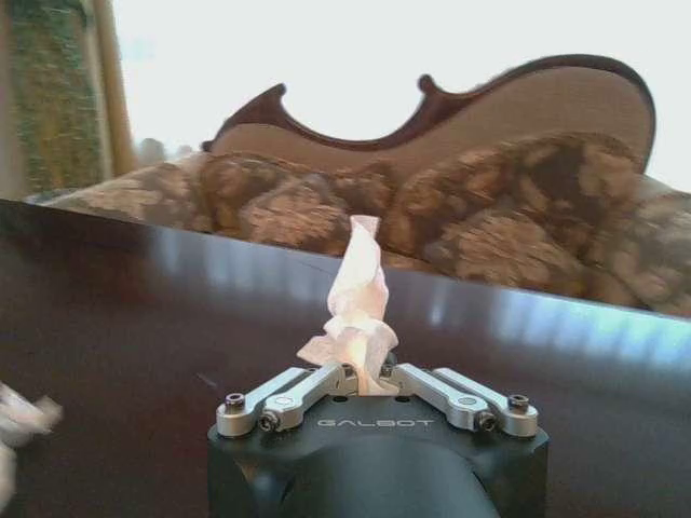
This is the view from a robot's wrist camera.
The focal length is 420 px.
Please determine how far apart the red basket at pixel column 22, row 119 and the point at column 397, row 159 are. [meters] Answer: Red basket not visible
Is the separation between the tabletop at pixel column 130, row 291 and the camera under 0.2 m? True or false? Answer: False
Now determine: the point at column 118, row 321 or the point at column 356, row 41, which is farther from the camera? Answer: The point at column 356, row 41
